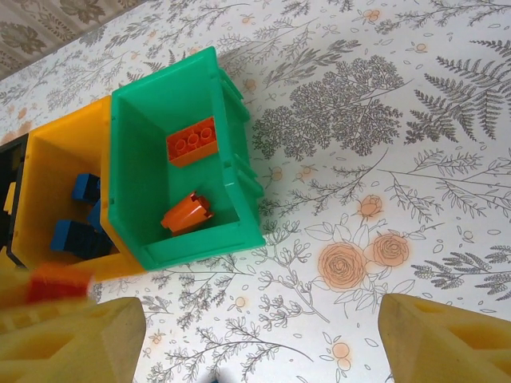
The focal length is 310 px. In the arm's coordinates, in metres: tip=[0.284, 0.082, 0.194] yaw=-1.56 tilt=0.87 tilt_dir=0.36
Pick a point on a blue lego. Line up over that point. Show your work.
Blue lego: at (85, 191)
Going straight down, the gripper lands at: (346, 308)
Gap right in the image ≈ -0.269 m
Gap up in the image ≈ 0.131 m
Image right, in the arm's axes = (cos(yaw), sin(yaw)) = (cos(-1.56), sin(-1.56)) = (0.011, -1.000)
Image up, in the arm's axes = (-sin(yaw), cos(yaw)) = (1.000, 0.011)
Move = gap right · image right + gap up · image up = -0.269 · (0.011, -1.000) + 0.131 · (1.000, 0.011) = (0.128, 0.270) m
New position = tip + move = (0.284, 0.082) + (0.128, 0.270) = (0.412, 0.352) m
Distance to move = √(0.128² + 0.270²) = 0.299 m
Lined up before moving (within 0.02 m)? 0.299 ≥ 0.02, so no
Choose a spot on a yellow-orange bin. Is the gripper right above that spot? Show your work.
Yellow-orange bin: at (69, 147)
Going straight down, the gripper lands at: (346, 308)
Gap right in the image ≈ -0.293 m
Gap up in the image ≈ 0.187 m
Image right, in the arm's axes = (cos(yaw), sin(yaw)) = (cos(-1.56), sin(-1.56)) = (0.011, -1.000)
Image up, in the arm's axes = (-sin(yaw), cos(yaw)) = (1.000, 0.011)
Move = gap right · image right + gap up · image up = -0.293 · (0.011, -1.000) + 0.187 · (1.000, 0.011) = (0.184, 0.295) m
New position = tip + move = (0.284, 0.082) + (0.184, 0.295) = (0.468, 0.377) m
Distance to move = √(0.184² + 0.295²) = 0.348 m
Lined up (within 0.02 m)? 0.348 ≥ 0.02, so no
